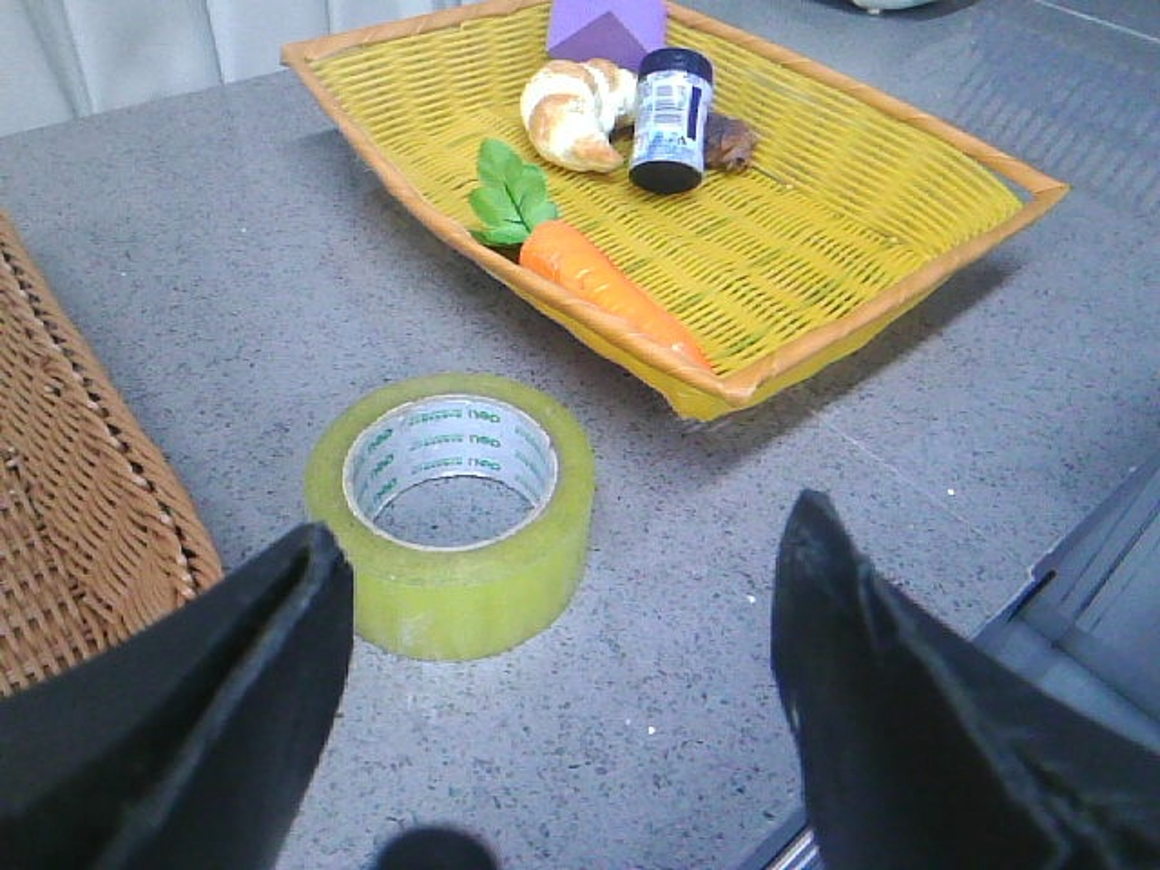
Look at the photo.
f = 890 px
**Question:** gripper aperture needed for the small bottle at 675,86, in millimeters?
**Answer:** 43 mm

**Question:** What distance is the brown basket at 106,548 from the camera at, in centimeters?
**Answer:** 31.5 cm

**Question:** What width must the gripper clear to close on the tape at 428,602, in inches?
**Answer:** 4.0 in

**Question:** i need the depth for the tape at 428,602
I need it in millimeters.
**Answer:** 308 mm

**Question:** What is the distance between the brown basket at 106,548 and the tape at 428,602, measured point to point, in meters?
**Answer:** 0.116 m

